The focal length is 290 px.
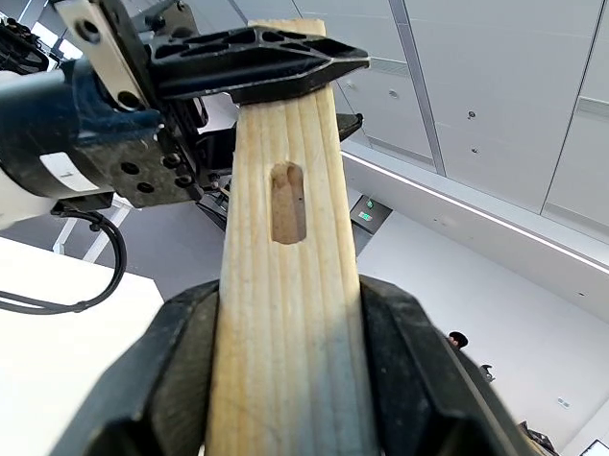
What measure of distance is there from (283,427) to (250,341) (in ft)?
0.074

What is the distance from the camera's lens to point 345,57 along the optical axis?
0.411 ft

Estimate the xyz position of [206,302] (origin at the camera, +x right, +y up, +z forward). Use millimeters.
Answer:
(-26, -20, 74)

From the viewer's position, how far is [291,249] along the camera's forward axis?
0.091 meters

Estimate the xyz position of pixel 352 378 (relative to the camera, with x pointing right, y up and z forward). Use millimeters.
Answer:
(12, -38, 71)

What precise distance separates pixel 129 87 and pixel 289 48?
0.207 feet

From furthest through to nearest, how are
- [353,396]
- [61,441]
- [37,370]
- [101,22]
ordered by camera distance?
[37,370] → [101,22] → [353,396] → [61,441]

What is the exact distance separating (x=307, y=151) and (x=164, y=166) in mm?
66

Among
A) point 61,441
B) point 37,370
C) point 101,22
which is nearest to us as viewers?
point 61,441

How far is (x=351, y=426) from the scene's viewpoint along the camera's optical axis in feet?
0.220

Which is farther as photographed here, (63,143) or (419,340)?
(63,143)

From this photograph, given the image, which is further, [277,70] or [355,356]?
[277,70]

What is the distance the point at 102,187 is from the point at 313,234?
120 millimetres

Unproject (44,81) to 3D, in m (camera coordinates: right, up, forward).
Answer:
(-0.113, 0.064, 0.129)

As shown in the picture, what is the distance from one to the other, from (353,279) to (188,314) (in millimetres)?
46

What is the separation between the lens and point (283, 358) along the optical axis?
7.5 centimetres

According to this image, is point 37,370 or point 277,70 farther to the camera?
point 37,370

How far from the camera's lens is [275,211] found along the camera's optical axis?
0.343 ft

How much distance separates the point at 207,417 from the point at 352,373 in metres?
0.038

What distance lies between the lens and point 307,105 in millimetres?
121

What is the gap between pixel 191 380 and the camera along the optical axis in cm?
6.3

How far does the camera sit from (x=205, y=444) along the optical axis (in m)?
0.067

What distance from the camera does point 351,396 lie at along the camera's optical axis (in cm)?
7.0
